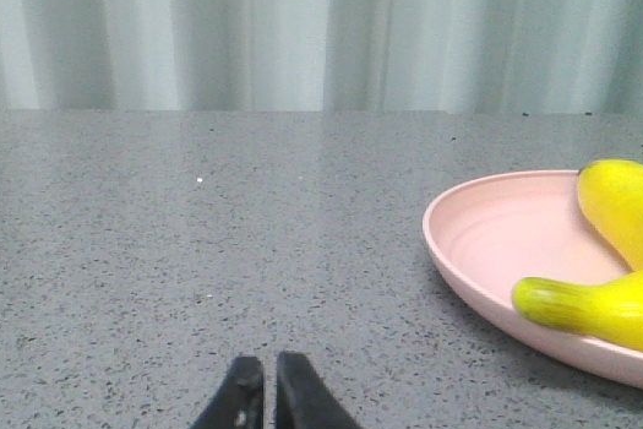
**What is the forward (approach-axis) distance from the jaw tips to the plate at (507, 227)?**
23.0 cm.

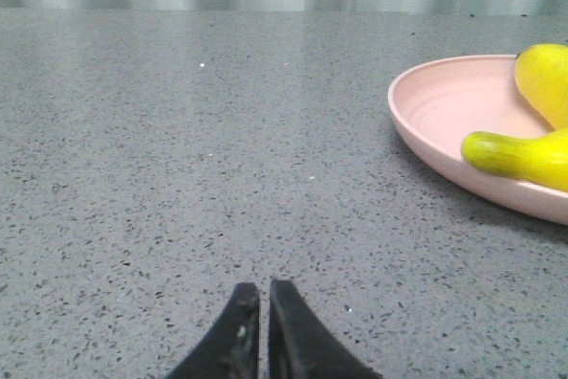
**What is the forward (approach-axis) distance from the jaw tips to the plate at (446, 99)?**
23.4 cm.

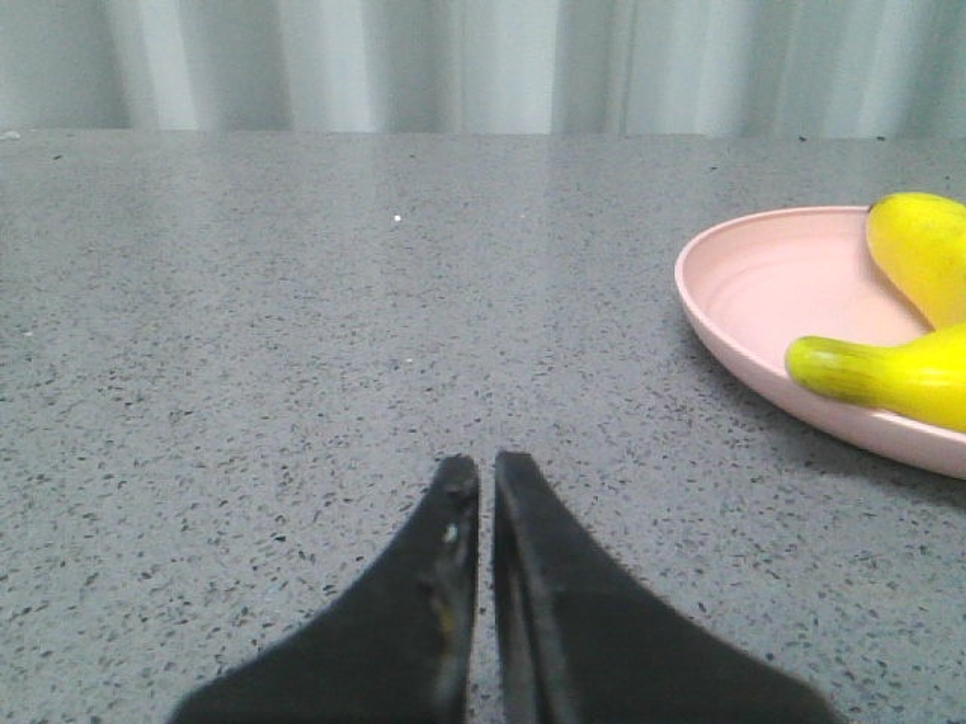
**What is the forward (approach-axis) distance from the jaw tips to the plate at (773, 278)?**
23.1 cm.

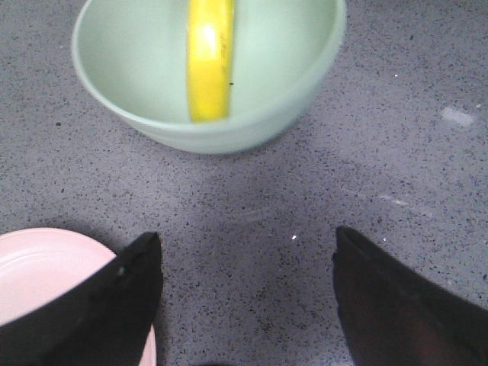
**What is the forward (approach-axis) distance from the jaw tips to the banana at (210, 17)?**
21.0 cm.

